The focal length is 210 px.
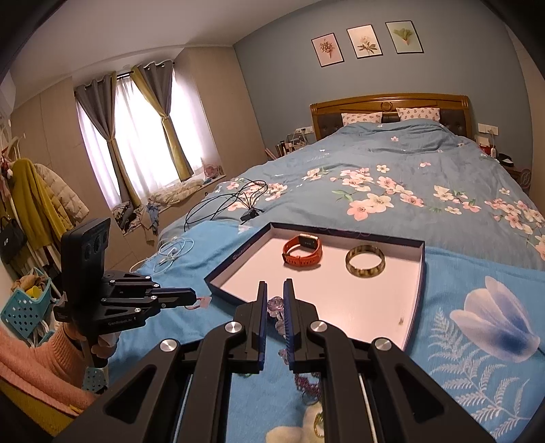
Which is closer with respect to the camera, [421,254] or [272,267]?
[421,254]

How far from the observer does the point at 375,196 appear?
1.882 ft

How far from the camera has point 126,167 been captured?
1895 mm

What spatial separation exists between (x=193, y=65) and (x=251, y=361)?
2.958m

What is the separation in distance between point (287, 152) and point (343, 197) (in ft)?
6.752

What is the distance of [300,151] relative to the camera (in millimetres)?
1585

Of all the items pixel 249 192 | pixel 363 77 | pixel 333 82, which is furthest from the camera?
pixel 333 82

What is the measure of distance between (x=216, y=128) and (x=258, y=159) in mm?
792

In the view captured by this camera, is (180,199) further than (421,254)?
Yes

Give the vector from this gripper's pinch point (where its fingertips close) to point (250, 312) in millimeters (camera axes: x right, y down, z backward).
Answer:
(-12, -1, 38)

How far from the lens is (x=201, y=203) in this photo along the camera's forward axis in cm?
112.7

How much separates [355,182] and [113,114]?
2.460 meters

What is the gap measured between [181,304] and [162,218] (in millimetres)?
2122

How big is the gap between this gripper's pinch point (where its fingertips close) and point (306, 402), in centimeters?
13.1

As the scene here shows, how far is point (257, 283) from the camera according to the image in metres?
0.327

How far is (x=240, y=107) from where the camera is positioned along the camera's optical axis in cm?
248.1

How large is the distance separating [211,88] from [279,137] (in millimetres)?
1181

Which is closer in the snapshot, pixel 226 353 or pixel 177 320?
pixel 226 353

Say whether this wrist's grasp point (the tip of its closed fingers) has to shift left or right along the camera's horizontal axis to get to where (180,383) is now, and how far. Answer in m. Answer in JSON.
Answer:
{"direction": "left", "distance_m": 0.035}

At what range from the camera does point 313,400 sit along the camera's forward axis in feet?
0.507

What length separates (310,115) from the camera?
87.73 inches

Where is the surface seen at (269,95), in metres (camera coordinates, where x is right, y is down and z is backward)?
(-0.053, -1.907, -2.374)

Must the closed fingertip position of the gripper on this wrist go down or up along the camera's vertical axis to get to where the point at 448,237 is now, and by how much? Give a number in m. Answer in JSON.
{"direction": "up", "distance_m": 0.035}

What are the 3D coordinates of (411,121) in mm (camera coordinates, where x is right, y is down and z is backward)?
(1197, -991, -1320)

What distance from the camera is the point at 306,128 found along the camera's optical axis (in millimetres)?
2359

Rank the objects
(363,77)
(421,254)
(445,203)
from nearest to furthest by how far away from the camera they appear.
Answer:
(421,254), (445,203), (363,77)

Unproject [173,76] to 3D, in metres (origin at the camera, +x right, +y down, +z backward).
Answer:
(-1.357, -2.160, -1.970)
